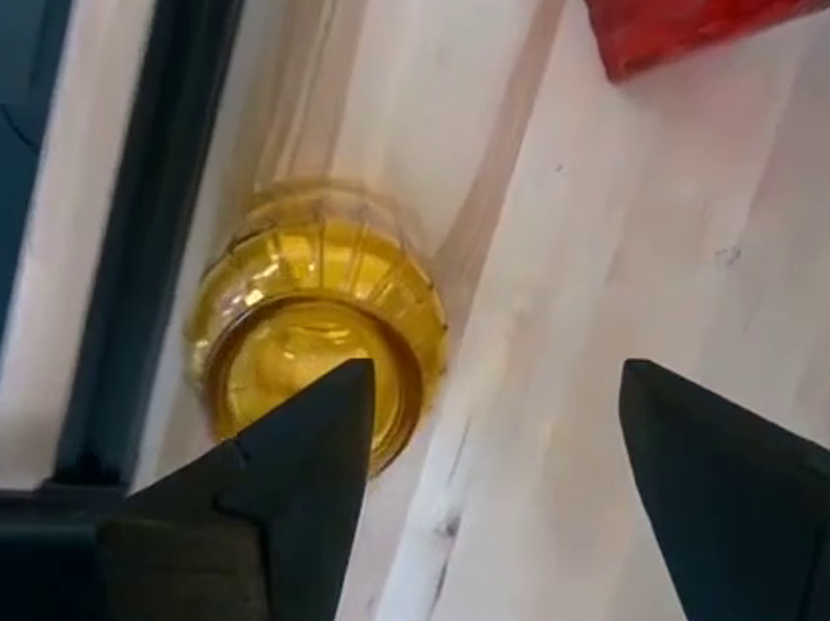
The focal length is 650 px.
Q: By how much should the gripper move forward to bring its tips level with the black frame rail at (x=156, y=174)? Give it in inches. Roughly is fine.
A: 4 inches.
Q: Do I correct left or right to get aligned with the black frame rail at (x=156, y=174)?
A: Left.
Q: fingertips to the yellow vase at (x=321, y=319) under 0.8 inches? (Y/N)
A: N.
Q: in my own camera frame should I move up or down so I'm pointing straight at the black frame rail at (x=156, y=174)
A: Up.
